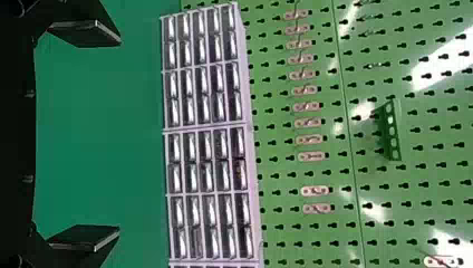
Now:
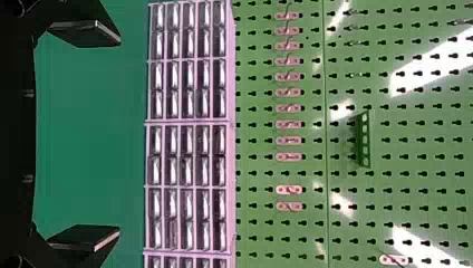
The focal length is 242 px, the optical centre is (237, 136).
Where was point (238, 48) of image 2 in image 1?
[249, 52]
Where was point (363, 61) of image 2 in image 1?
[380, 51]
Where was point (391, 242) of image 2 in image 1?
[434, 242]
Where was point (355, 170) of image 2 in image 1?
[384, 165]
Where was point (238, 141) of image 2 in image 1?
[257, 144]
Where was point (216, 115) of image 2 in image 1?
[233, 118]
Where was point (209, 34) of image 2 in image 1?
[219, 38]
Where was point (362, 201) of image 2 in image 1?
[395, 198]
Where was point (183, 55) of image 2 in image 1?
[195, 62]
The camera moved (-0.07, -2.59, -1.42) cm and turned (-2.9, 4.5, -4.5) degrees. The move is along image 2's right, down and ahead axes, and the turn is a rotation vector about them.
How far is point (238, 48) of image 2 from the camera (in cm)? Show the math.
In image 1: (249, 52)
Lens distortion: small
With the camera's turn undone = (249, 52) rotated by (2.9, -4.5, 4.5) degrees = (237, 39)
Disparity in y = 39 - 48 = -9 px, too small to triangulate
Depth by eye ≈ 79.3 cm
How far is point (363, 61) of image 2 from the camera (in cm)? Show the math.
In image 1: (380, 51)
Lens distortion: small
With the camera's turn undone = (380, 51) rotated by (2.9, -4.5, 4.5) degrees = (364, 52)
Disparity in y = 52 - 61 = -9 px, too small to triangulate
Depth by eye ≈ 73.9 cm
